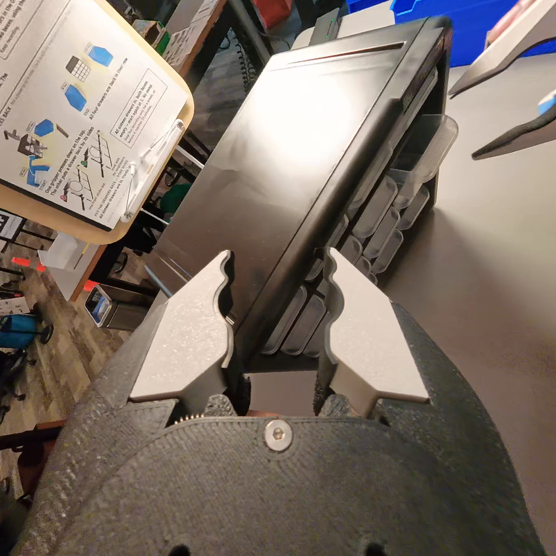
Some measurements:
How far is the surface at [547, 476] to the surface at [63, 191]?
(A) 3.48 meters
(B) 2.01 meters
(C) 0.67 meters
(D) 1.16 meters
(C) 0.67 meters
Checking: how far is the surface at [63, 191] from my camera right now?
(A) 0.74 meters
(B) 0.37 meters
(B) 0.37 meters
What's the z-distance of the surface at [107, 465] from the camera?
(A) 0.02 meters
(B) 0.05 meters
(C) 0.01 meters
(B) 0.05 meters
